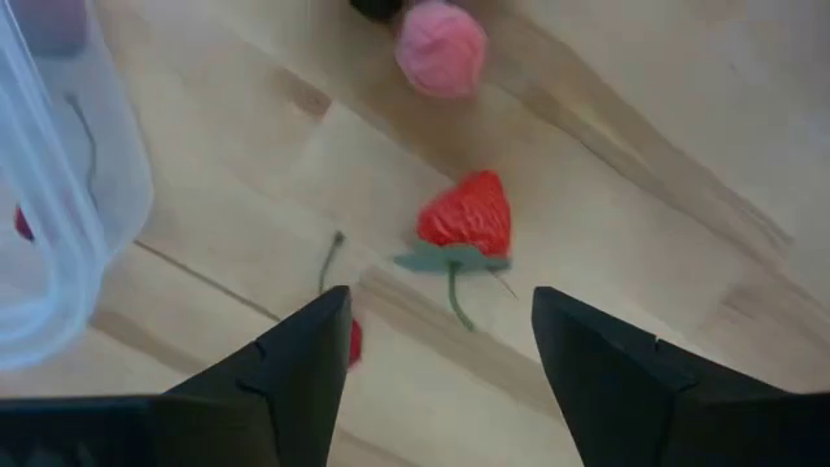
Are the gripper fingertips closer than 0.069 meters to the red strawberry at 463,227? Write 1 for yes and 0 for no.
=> 1
